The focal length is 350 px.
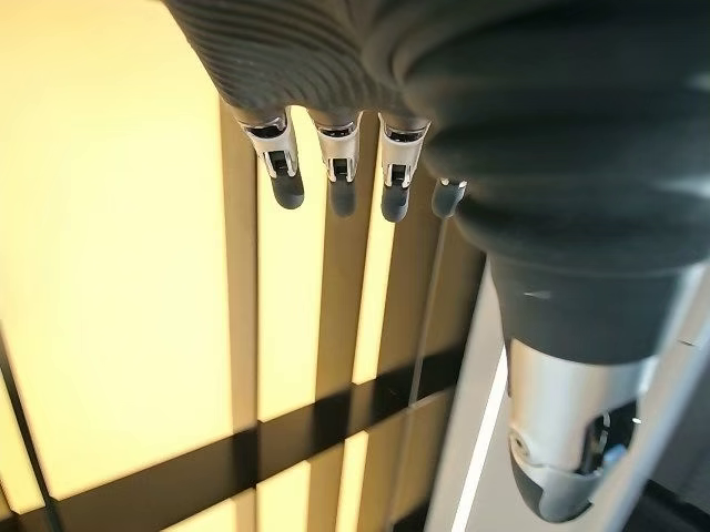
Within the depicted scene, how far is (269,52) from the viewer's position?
7.4cm

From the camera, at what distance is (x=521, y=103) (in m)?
0.050

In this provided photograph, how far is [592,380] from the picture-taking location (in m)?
0.067

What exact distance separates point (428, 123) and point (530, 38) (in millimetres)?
98

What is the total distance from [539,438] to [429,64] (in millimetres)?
79

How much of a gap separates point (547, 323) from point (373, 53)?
0.059 meters

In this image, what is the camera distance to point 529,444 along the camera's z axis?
0.268 ft

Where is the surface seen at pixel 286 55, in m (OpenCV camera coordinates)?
(-0.016, -0.049, 0.074)

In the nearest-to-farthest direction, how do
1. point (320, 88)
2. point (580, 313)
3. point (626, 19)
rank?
1. point (626, 19)
2. point (580, 313)
3. point (320, 88)

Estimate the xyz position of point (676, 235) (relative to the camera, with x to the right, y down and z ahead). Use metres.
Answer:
(0.046, -0.007, 0.051)

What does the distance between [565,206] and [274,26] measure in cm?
6.3

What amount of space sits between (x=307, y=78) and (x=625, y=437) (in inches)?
4.14

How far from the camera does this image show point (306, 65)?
7.6 centimetres

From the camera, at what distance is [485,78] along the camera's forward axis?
0.164 feet

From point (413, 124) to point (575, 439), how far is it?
0.118m

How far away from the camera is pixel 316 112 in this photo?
0.132 metres

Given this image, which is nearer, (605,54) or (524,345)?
(605,54)

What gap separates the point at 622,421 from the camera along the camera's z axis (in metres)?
0.072

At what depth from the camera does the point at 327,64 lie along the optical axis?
0.074 m

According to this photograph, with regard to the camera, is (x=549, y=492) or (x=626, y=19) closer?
(x=626, y=19)

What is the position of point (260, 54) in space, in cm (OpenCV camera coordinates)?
(-2.2, -5.0, 7.5)

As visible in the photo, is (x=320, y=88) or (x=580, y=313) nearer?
(x=580, y=313)

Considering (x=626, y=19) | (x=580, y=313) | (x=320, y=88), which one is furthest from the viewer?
(x=320, y=88)
